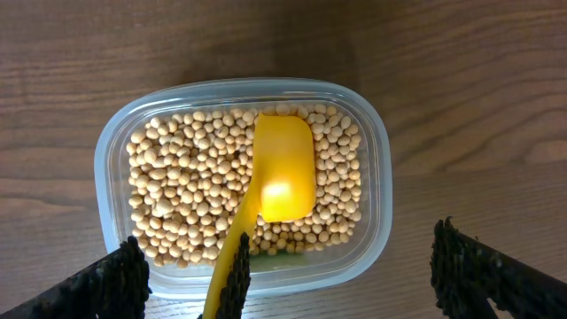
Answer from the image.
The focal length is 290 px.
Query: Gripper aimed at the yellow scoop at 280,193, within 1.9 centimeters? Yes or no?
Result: Yes
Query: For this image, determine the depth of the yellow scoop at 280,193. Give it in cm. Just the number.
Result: 15.0
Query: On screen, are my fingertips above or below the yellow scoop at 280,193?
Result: Below
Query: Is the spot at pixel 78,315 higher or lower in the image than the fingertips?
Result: Lower
